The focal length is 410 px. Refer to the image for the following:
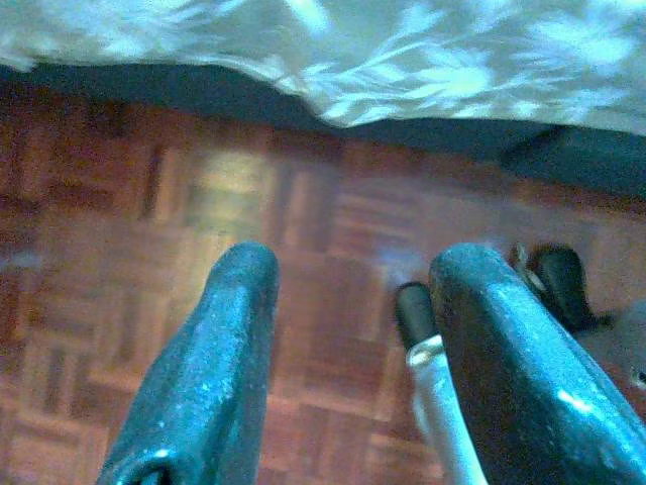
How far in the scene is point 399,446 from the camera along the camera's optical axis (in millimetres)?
691

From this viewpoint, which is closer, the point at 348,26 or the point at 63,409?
the point at 348,26

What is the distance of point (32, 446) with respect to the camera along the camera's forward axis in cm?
75.2

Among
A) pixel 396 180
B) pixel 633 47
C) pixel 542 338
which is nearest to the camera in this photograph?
pixel 542 338

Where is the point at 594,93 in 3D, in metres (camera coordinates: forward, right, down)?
(0.332, 0.222, -0.123)

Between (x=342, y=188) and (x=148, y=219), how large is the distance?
0.348 metres

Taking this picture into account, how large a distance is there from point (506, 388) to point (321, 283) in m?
0.631

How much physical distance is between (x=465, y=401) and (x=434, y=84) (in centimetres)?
32.0

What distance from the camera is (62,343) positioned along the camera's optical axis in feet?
2.420

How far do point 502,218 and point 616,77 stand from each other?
0.369 meters

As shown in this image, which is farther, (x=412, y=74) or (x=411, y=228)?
(x=411, y=228)

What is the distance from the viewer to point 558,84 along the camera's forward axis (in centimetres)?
32.8

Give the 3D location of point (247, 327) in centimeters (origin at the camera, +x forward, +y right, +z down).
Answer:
(6.7, -1.3, 1.4)

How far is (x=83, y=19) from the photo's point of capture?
0.354 m

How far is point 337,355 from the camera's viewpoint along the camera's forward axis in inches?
27.33

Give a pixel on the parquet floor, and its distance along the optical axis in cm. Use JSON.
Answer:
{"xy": [121, 263], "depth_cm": 72.3}

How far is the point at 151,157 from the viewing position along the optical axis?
716 millimetres

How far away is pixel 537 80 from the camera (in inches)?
12.85
